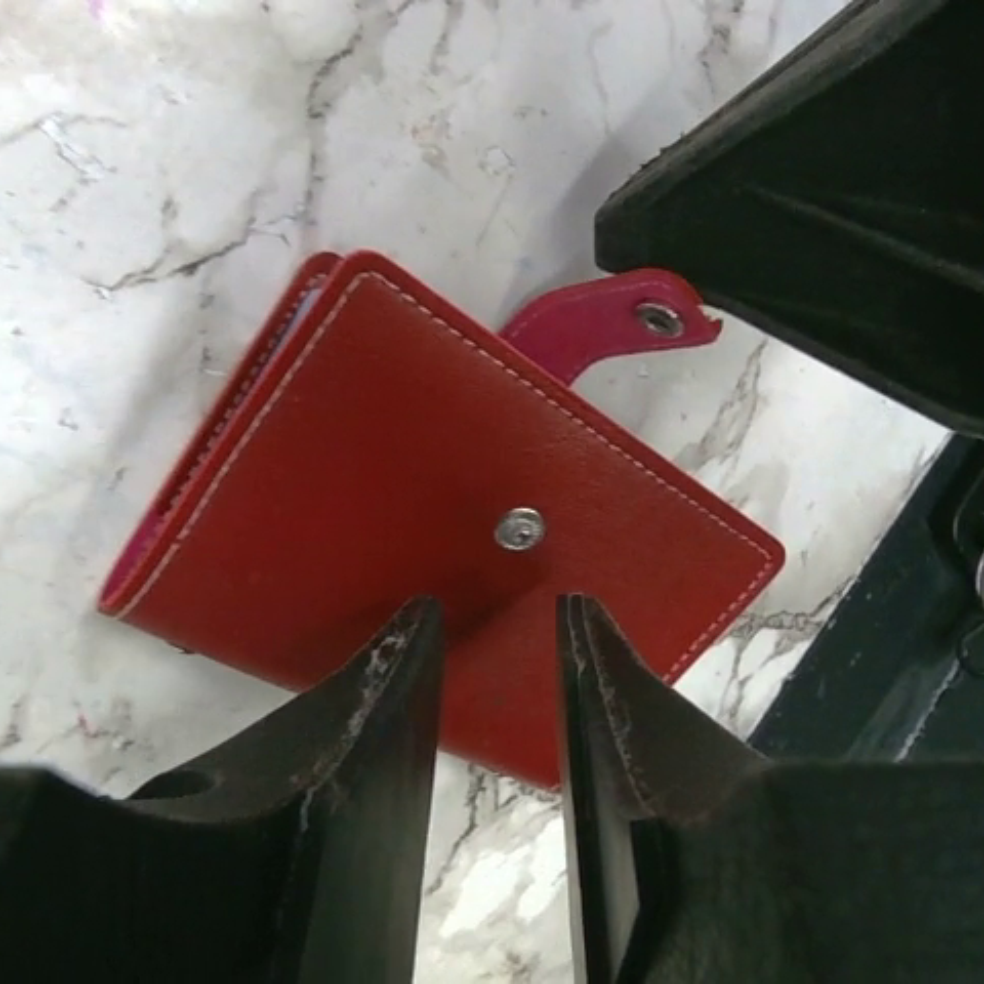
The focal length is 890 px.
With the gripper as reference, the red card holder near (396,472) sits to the left.
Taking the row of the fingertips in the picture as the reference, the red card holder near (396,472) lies above it.
